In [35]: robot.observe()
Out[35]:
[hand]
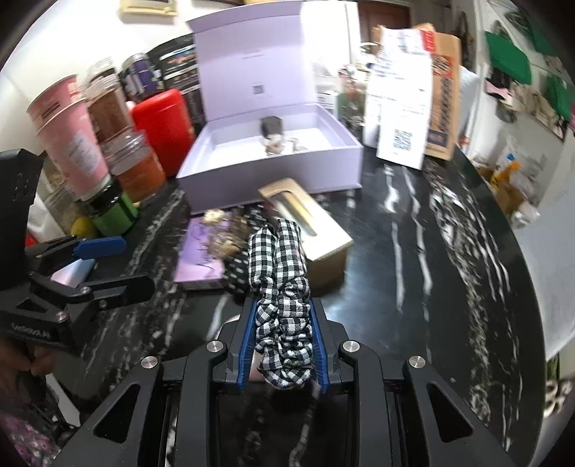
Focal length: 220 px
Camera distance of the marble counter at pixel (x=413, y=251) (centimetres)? Approximately 19.5cm.
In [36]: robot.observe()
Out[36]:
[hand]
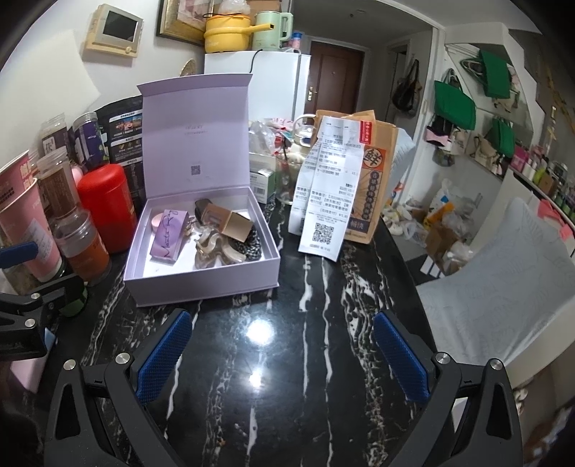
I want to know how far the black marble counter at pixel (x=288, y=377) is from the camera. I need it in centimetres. Approximately 22.7cm.
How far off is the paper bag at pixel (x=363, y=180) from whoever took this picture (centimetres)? Approximately 34.9cm.
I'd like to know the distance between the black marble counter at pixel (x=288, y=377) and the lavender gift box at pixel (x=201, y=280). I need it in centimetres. Approximately 16.4cm.
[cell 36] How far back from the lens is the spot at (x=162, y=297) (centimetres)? Approximately 27.1cm.
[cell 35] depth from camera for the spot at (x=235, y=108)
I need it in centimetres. Approximately 36.2cm.
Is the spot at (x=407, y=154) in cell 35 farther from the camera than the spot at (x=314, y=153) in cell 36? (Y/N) N.
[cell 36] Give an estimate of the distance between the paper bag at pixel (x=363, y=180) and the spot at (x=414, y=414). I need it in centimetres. Approximately 36.8cm.
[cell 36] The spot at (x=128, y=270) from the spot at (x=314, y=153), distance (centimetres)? Approximately 34.9cm.
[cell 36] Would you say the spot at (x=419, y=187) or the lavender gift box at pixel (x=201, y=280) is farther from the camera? The spot at (x=419, y=187).
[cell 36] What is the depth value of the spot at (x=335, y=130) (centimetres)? Approximately 33.3cm.
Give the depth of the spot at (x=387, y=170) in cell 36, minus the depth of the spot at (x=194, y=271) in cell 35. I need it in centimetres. 13.2cm.
